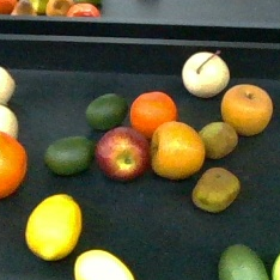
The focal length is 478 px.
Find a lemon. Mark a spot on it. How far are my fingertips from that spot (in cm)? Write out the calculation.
Where the fingertips would meet: at (161, 196), depth: about 10.0 cm
Lemon: at (54, 225), depth: about 58.0 cm
Ahead = object depth - fingertip depth = 58.0 - 10.0 = 48.0 cm
Right of the fingertips: about -9.3 cm
Down from the fingertips: about 14.3 cm
Total distance = sqrt(ahead^2 + right^2 + down^2) = sqrt(48.0^2 + (-9.3)^2 + 14.3^2) = 50.9 cm
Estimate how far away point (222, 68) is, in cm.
89.9
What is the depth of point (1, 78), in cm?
85.4
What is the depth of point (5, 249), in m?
0.612
